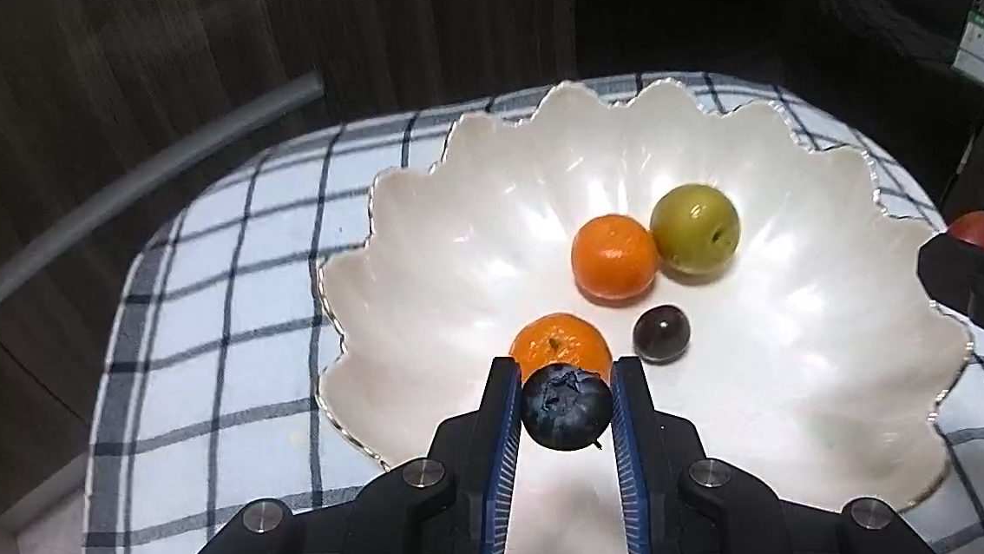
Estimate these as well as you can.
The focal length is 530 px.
What's the length of the vector from the green fruit near (695, 227) to the cloth near (225, 273) in cm? Format: JSON
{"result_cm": 29.0}
How far is the blueberry near (565, 409) away from the white scalloped bowl near (789, 429) in cm? Format: JSON
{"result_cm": 15.5}
Edge to edge, how wide is the dark grape in cm? Format: JSON
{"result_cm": 2.7}
